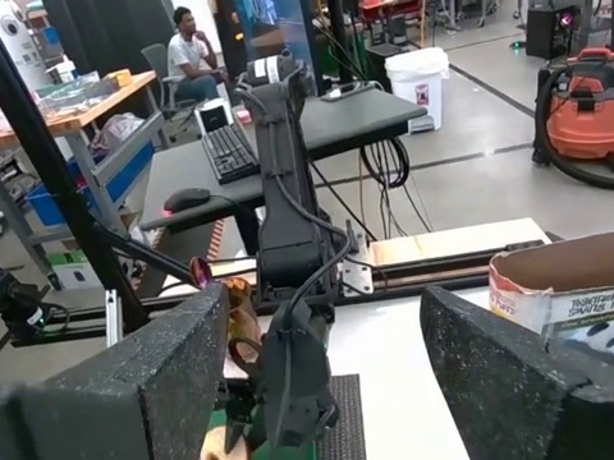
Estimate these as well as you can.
Operator: Which one is closer to the lens, the spot at pixel (574, 196) or the spot at pixel (72, 118), in this image?
Robot: spot at pixel (72, 118)
Operator: Compare the spot at pixel (357, 115) with the spot at pixel (472, 134): which one is closer to the camera?
Robot: spot at pixel (357, 115)
Operator: Using depth, how far is the spot at pixel (574, 196) from the spot at pixel (507, 229)? Report lengths in metres. Number only.
Robot: 2.15
Operator: Give the depth of the spot at pixel (582, 171) relative to the camera. Report lengths in metres. Number only.
Robot: 2.78
Operator: Farther one, the spot at pixel (69, 205) or the spot at pixel (507, 229)?
Robot: spot at pixel (507, 229)
Operator: The spot at pixel (69, 205) and the spot at pixel (472, 134): distance? Report lengths in metres. Number only.
Robot: 3.65
Operator: how far is it the spot at pixel (357, 115) to the spot at pixel (582, 171)
Report lengths in metres. Number only.
Robot: 2.22
